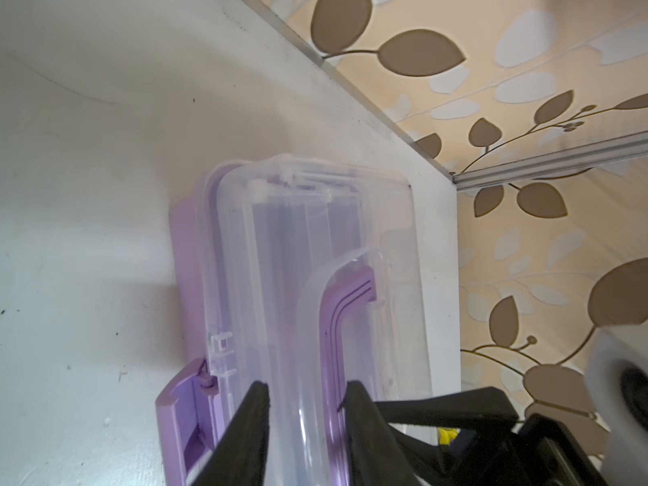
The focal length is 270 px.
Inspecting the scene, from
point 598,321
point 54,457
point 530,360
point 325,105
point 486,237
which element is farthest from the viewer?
point 486,237

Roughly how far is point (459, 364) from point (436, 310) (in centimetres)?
17.4

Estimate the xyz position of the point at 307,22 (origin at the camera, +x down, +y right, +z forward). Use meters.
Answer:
(-0.245, -0.021, 0.321)

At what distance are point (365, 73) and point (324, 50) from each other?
0.07m

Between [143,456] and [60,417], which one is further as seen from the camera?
[143,456]

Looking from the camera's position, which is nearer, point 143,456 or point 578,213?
point 143,456

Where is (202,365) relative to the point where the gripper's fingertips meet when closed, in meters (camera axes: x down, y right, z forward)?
(0.015, -0.064, 0.059)

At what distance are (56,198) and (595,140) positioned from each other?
2.651 feet

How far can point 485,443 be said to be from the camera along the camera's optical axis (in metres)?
0.14

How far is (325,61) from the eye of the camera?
370 millimetres

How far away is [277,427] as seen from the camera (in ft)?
0.44

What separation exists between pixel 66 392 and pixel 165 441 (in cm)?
7.7

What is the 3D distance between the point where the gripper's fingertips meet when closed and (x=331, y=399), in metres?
0.05

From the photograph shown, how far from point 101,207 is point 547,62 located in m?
0.53

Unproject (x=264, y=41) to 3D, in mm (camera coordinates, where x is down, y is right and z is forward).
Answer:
(-193, -62, 274)

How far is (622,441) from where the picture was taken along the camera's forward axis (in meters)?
0.11

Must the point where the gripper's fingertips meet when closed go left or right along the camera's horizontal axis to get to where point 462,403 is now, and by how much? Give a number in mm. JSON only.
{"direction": "right", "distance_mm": 80}

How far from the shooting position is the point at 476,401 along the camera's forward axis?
0.15 m

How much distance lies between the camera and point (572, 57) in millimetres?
370

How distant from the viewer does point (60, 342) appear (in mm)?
148

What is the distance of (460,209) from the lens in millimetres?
750

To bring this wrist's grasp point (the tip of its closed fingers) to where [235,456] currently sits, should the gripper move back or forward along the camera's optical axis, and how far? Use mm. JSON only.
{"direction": "back", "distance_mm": 32}

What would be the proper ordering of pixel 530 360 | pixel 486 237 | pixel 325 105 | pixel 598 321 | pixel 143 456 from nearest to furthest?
pixel 143 456
pixel 325 105
pixel 598 321
pixel 530 360
pixel 486 237

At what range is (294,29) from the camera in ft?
1.07

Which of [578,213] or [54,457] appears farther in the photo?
[578,213]

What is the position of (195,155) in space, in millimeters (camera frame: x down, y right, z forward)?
(-66, -105, 214)

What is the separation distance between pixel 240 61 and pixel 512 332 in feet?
2.39
